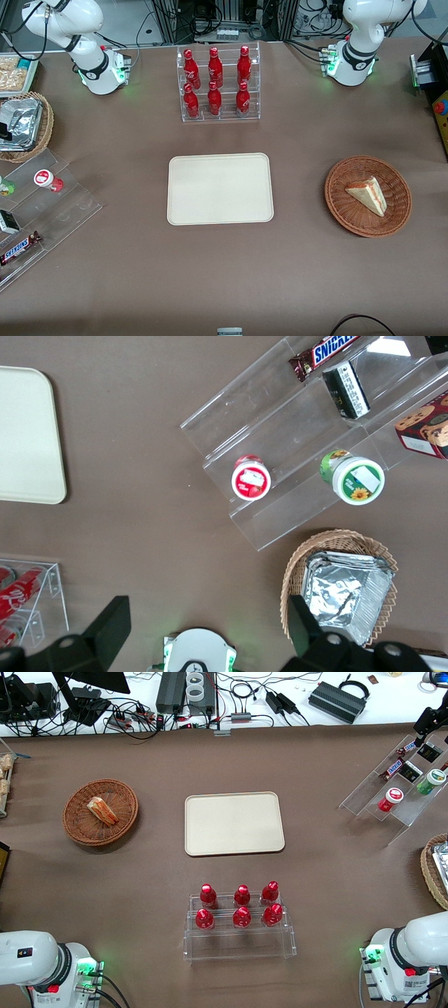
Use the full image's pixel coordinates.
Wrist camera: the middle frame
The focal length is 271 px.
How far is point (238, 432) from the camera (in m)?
0.525
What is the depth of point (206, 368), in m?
0.488
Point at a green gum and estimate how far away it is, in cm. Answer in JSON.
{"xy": [351, 479], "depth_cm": 31.2}
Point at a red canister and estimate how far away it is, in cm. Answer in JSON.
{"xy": [250, 477], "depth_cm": 38.7}
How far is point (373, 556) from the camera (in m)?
0.525
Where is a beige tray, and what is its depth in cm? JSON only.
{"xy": [28, 434], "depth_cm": 54.1}
